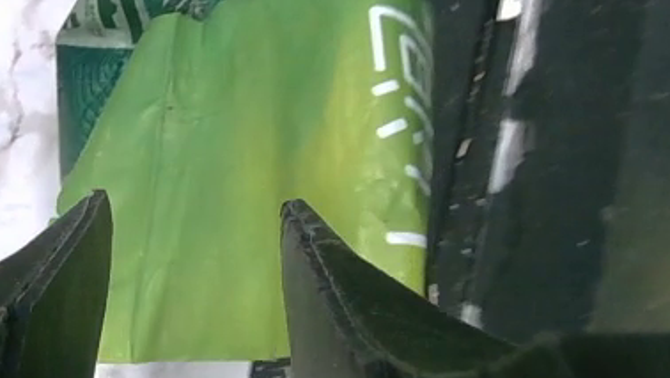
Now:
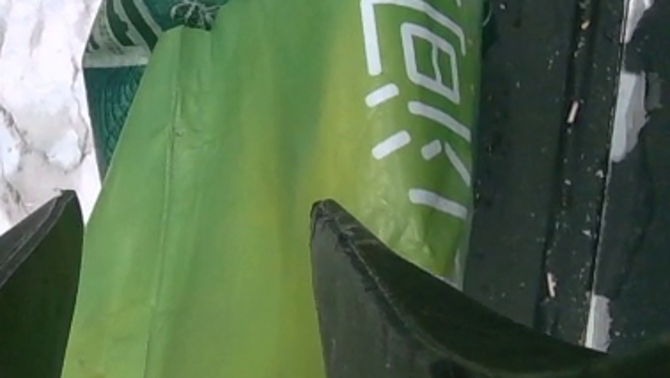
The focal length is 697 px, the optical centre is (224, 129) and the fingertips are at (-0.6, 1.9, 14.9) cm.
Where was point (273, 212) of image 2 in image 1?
[271, 178]
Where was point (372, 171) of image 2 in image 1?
[375, 147]
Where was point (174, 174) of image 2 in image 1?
[164, 143]
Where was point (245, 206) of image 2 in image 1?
[241, 173]
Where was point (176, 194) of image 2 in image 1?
[165, 160]
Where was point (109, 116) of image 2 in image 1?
[86, 90]
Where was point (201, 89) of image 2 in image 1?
[191, 72]
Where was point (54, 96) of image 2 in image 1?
out of view
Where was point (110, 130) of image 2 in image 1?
[88, 103]
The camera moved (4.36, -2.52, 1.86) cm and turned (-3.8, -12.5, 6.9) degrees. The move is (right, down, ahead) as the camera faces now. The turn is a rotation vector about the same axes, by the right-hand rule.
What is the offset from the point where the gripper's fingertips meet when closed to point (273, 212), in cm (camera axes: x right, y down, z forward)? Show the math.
Same point in image 1: (271, 178)
Lens distortion: small
Corrected for the turn = (271, 178) rotated by (3.8, 12.5, -6.9) degrees = (431, 117)
Shift in x = 431 - 273 = 158 px
Pixels from centre = 431 - 224 = 207 px
Depth = (focal length · move right - pixels from centre · move ahead) / shift = (697 · 4.36 - 207 · 1.86) / 158 = (3038.92 - 385.02) / 158 = 2653.9 / 158 = 16.8 cm
Right of the camera = (x - centre x) · depth / focal length = (273 - 224) · 16.8 / 697 = 1.2 cm
Down from the camera = (y - centre y) · depth / focal length = (212 - 129) · 16.8 / 697 = 2.0 cm
Offset = (right, down, depth) - fingertips = (1.2, 2.0, 16.8) - (-0.6, 1.9, 14.9) = (1.8, 0.1, 1.9) cm
Between the fingers? maybe
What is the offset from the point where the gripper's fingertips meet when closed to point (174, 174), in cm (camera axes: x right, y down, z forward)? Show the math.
Same point in image 1: (164, 143)
Lens distortion: small
Corrected for the turn = (164, 143) rotated by (3.8, 12.5, -6.9) degrees = (316, 95)
Shift in x = 316 - 174 = 142 px
Pixels from centre = 316 - 224 = 92 px
Depth = (focal length · move right - pixels from centre · move ahead) / shift = (697 · 4.36 - 92 · 1.86) / 142 = (3038.92 - 171.12) / 142 = 2867.8 / 142 = 20.2 cm
Right of the camera = (x - centre x) · depth / focal length = (174 - 224) · 20.2 / 697 = -1.4 cm
Down from the camera = (y - centre y) · depth / focal length = (174 - 129) · 20.2 / 697 = 1.3 cm
Offset = (right, down, depth) - fingertips = (-1.4, 1.3, 20.2) - (-0.6, 1.9, 14.9) = (-0.8, -0.6, 5.3) cm
Between the fingers? no
